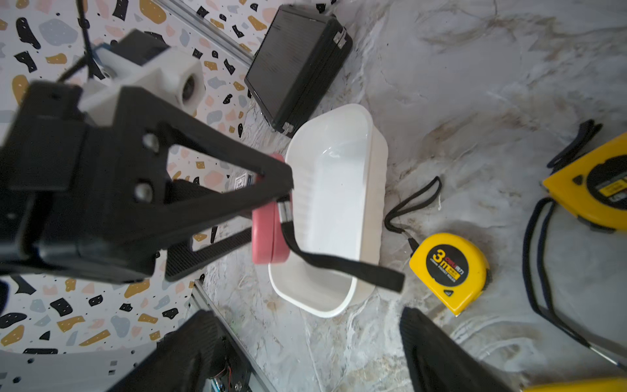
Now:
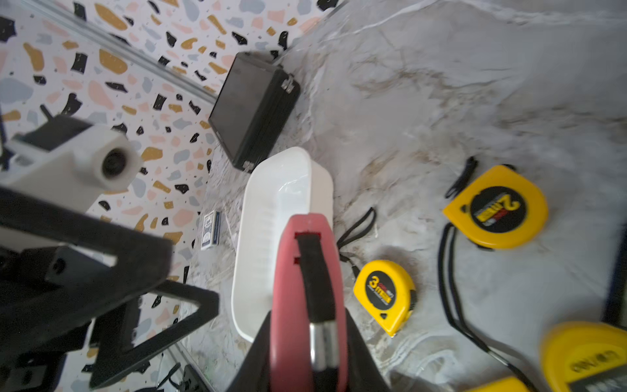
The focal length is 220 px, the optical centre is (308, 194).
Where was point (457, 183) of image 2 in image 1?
[567, 151]
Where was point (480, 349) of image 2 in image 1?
[576, 343]
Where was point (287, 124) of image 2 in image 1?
[333, 85]
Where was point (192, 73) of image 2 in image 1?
[230, 29]
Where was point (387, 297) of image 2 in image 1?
[455, 273]
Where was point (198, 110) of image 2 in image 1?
[233, 70]
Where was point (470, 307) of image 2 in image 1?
[563, 295]
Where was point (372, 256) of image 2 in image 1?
[432, 230]
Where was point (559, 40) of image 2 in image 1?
out of view
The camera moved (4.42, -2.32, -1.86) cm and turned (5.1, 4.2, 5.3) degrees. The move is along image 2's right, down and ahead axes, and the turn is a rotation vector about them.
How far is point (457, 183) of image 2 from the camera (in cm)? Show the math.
Match in image 1: (567, 151)
Lens distortion: small
Corrected for the turn = (567, 151) rotated by (-5.1, -4.2, -5.3) degrees = (524, 153)
Disparity in x = 524 - 457 = 67 px
Pixels from centre = 524 - 308 = 216 px
Depth = (focal length * move right - pixels from centre * move ahead) / disparity = (220 * 4.42 - 216 * (-1.86)) / 67 = (972.4 - (-401.76)) / 67 = 1374.16 / 67 = 20.5 cm
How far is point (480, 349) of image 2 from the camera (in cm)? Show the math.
Match in image 1: (576, 343)
Lens distortion: small, but non-square pixels can throw off triangulation
Depth ~ 17.9 cm
